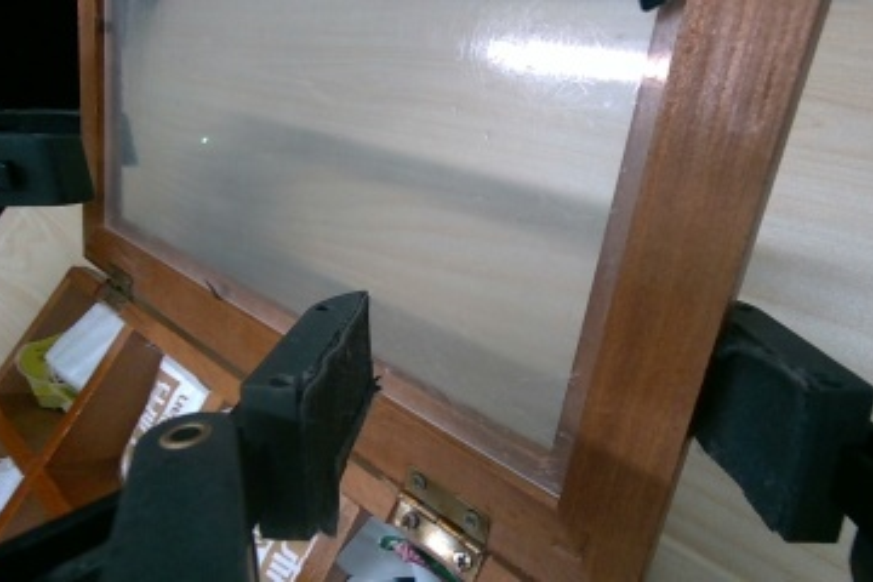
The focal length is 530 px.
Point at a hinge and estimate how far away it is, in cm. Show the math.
Location: (447, 527)
Endpoints: (423, 549), (460, 500)
Size in the image = sqrt((460 - 423)**2 + (549 - 500)**2) = 61 px
Real size ~ 1.3 cm
Distance = focal length * real size / size in the image = 530 * 1.3 / 61 = 11.3 cm
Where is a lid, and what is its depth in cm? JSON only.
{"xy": [481, 163], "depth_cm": 22.4}
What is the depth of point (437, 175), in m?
0.232
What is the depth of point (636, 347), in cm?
8.0
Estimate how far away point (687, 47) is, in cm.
7.2
